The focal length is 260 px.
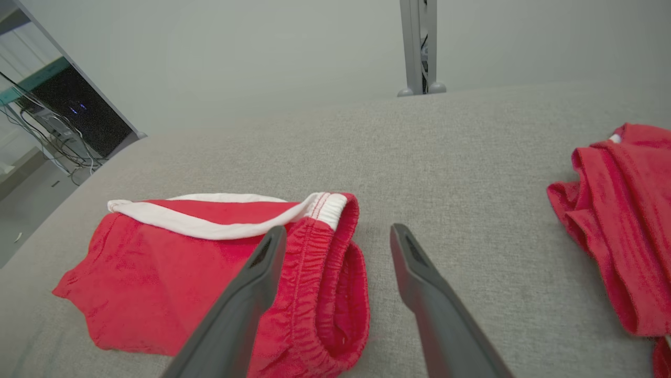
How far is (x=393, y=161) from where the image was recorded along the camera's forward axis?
25.5 centimetres

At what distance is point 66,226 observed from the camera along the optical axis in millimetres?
403

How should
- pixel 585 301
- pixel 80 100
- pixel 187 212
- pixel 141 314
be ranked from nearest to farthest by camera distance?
pixel 585 301 < pixel 141 314 < pixel 187 212 < pixel 80 100

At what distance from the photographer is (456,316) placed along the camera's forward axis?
66 mm

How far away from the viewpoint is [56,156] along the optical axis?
45.96 inches

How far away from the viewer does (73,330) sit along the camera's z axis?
0.782ft

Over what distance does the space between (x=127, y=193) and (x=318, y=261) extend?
1.328 ft

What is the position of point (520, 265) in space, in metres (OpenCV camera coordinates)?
(0.118, 0.049, 0.159)

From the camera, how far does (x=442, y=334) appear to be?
0.064 meters

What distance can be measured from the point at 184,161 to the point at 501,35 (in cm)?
60.2

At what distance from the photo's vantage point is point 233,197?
0.263 metres

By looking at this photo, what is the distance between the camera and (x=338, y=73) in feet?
1.945

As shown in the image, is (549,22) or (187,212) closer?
(187,212)

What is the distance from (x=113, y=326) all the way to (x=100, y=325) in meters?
0.015

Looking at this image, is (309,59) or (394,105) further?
(309,59)

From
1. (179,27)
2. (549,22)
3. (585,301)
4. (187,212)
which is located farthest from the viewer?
(179,27)

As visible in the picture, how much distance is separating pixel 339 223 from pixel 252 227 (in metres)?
0.073

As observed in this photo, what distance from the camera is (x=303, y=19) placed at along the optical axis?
52.3 centimetres

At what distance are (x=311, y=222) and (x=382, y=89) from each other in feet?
1.713

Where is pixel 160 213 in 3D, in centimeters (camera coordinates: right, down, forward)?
(-17.2, 2.4, 25.3)

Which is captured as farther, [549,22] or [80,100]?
[80,100]

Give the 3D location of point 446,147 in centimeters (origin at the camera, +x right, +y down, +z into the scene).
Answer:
(10.9, -4.0, 24.9)

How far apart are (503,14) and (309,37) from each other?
0.369 meters
